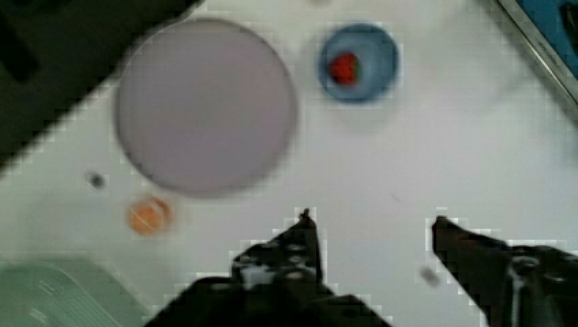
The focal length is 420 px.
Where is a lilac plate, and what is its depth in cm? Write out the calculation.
Pixel: (205, 105)
Opposite edges: (115, 106), (296, 106)
Size in the image = 296 - 115 = 181 px
Real size: about 23.8 cm
Depth = focal length * real size / size in the image = 420 * 23.8 / 181 = 55.2 cm
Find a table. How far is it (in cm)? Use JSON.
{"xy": [435, 164], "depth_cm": 55.8}
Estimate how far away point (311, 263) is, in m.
0.120
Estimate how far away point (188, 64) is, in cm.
54.9
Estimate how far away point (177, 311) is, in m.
0.093
